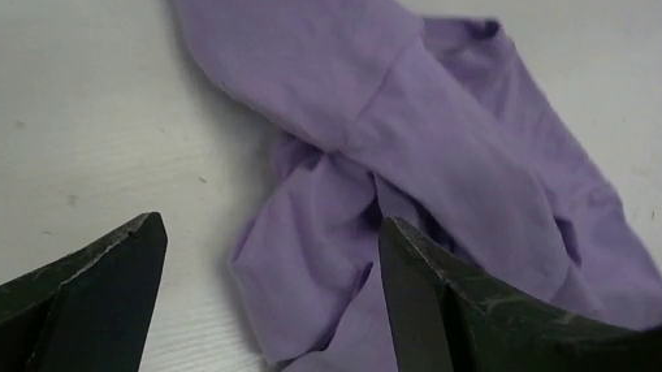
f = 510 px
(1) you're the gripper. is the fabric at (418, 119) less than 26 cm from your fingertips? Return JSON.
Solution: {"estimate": true}
